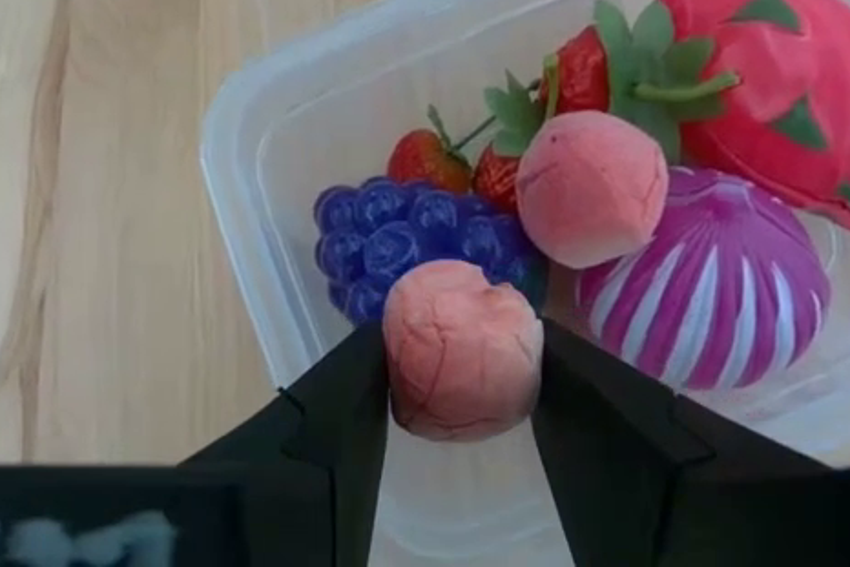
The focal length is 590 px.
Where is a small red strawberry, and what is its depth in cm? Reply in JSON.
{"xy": [584, 92], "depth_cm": 14.3}
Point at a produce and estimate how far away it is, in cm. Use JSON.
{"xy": [462, 327], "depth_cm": 8.7}
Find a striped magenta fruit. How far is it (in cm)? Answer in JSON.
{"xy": [706, 309], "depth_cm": 11.6}
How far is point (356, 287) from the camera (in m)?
0.125
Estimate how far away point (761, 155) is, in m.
0.133
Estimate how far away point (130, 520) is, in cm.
3.5
